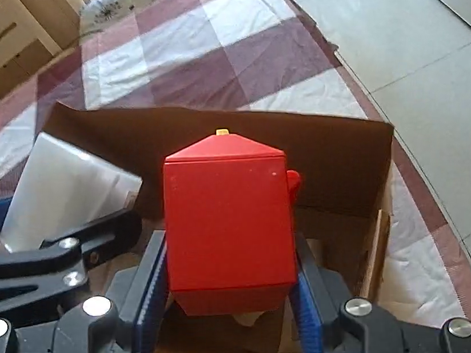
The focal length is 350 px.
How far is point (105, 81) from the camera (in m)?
0.483
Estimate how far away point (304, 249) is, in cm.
10.8
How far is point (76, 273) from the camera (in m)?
0.098
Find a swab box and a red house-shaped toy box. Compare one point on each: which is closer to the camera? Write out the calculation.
Swab box: pixel (68, 186), depth ≈ 15.1 cm
Red house-shaped toy box: pixel (228, 226), depth ≈ 10.2 cm
Compare the depths: 10.2 < 15.1
Closer: red house-shaped toy box
